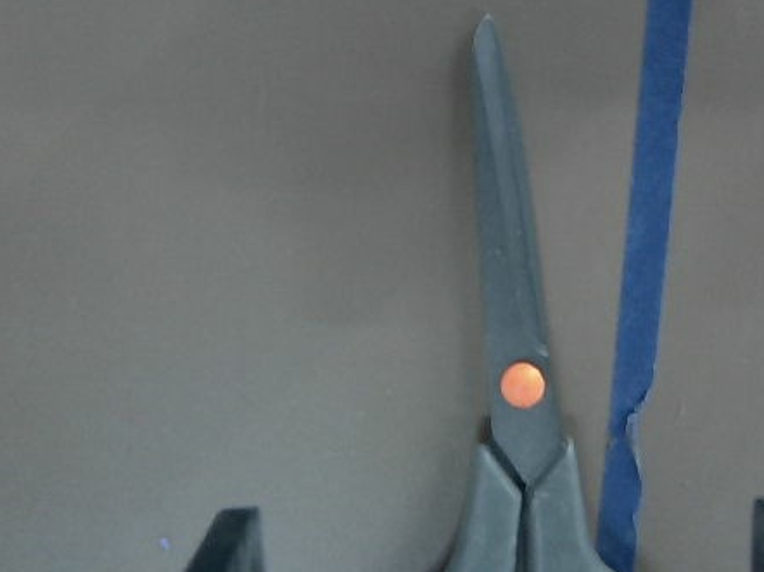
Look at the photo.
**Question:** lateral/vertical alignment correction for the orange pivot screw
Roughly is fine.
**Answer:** Right 1 cm / up 2 cm.

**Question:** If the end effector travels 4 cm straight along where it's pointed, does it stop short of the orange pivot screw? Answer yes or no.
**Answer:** No.

